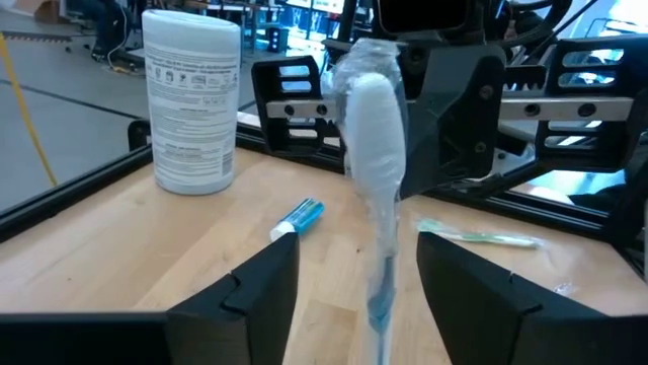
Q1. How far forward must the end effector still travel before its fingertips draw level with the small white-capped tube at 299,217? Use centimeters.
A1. Approx. 26.6 centimetres

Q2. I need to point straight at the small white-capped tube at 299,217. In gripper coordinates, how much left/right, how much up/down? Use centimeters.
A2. Left 4.5 centimetres, then down 11.7 centimetres

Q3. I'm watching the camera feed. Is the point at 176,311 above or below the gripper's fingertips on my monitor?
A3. Below

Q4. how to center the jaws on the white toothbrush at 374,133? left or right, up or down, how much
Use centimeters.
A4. Right 0.3 centimetres, then up 3.8 centimetres

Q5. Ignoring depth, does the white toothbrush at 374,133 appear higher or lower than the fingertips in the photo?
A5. Higher

